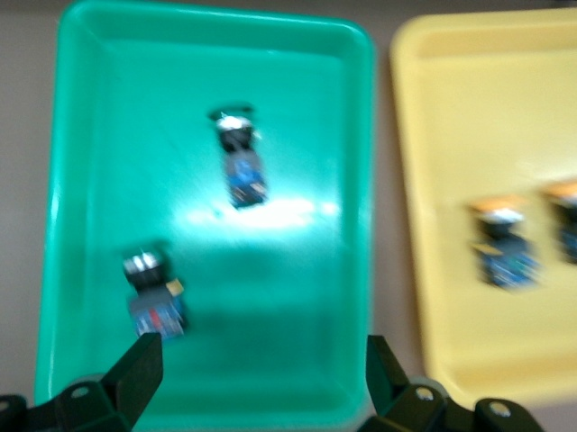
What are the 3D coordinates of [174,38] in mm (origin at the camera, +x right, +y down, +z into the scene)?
(-99, -153, 295)

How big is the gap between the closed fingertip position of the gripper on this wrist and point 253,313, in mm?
136

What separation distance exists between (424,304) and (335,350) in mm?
84

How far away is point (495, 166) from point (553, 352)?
181 mm

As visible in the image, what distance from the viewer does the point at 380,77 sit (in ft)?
1.041

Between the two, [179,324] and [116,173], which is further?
[116,173]

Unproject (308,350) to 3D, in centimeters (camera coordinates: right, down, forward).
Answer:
(1.5, 11.5, 29.9)

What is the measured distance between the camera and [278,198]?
30.4 cm

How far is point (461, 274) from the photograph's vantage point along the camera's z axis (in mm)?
316

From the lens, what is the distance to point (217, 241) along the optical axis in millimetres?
297

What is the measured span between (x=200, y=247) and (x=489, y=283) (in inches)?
10.37

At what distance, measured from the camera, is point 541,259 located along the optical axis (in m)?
0.326

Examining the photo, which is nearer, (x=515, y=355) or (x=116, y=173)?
(x=116, y=173)

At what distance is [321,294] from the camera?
30.3 cm

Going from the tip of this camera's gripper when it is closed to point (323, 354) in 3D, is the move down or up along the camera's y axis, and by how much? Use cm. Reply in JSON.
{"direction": "down", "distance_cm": 5.8}

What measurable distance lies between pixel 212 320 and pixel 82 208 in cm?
14.1

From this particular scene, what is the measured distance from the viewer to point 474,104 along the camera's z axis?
324 mm

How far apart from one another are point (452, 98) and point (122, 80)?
0.967 ft

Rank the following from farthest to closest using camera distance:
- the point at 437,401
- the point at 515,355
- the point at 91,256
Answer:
the point at 515,355 → the point at 91,256 → the point at 437,401

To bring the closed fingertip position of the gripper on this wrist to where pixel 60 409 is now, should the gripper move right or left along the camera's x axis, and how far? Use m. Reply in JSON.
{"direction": "left", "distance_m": 0.054}

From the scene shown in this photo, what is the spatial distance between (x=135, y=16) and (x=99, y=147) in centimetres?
10.8

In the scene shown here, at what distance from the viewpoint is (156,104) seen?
0.296m

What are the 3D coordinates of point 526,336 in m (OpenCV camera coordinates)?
(0.218, 0.110, 0.321)

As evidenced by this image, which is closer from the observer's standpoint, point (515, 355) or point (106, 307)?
point (106, 307)

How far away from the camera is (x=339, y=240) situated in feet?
1.005

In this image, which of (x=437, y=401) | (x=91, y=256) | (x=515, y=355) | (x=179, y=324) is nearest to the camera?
(x=437, y=401)

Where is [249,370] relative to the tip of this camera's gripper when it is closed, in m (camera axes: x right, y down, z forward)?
(-0.024, 0.070, 0.130)
